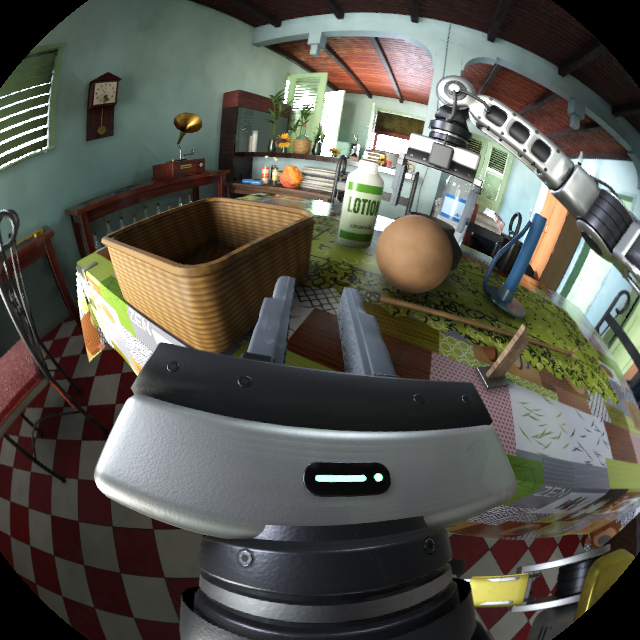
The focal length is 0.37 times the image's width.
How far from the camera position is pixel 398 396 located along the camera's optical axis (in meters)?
0.065

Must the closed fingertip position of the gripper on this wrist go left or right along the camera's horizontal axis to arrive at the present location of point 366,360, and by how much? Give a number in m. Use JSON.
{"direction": "right", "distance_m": 0.021}

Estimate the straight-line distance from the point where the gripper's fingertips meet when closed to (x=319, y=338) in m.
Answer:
0.136

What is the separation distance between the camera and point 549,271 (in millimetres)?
2224

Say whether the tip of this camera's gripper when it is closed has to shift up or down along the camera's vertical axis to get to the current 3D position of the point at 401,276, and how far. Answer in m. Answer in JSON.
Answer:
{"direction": "up", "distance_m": 0.050}

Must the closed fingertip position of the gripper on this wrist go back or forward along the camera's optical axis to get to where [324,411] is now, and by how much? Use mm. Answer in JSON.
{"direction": "back", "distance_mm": 96}

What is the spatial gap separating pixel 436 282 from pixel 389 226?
116 millimetres

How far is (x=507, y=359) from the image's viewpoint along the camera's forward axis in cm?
22.9

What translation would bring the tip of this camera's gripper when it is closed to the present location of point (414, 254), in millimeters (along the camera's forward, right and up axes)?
(163, 138, 78)

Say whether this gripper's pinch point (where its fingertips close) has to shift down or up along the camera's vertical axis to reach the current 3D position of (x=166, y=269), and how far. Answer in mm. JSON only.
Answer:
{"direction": "up", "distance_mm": 29}

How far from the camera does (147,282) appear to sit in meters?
0.210

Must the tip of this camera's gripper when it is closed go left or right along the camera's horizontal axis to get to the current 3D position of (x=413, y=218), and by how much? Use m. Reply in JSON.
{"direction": "right", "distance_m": 0.146}

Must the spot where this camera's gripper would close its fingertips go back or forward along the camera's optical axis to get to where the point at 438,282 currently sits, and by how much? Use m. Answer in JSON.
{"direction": "forward", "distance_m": 0.193}

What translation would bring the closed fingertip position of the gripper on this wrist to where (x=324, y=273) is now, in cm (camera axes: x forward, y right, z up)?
(25.5, 1.0, 6.5)

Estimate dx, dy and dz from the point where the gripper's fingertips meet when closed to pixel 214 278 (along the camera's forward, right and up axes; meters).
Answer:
(0.035, -0.088, 0.020)

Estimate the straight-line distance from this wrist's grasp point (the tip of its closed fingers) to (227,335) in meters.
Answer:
0.128

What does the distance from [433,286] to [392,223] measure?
12.0cm

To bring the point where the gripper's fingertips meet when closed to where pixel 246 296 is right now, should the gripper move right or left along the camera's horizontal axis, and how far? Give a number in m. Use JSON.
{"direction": "left", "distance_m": 0.075}

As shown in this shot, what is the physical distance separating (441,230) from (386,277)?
0.120 m

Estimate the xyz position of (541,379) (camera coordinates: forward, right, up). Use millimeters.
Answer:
(262, 364, -98)
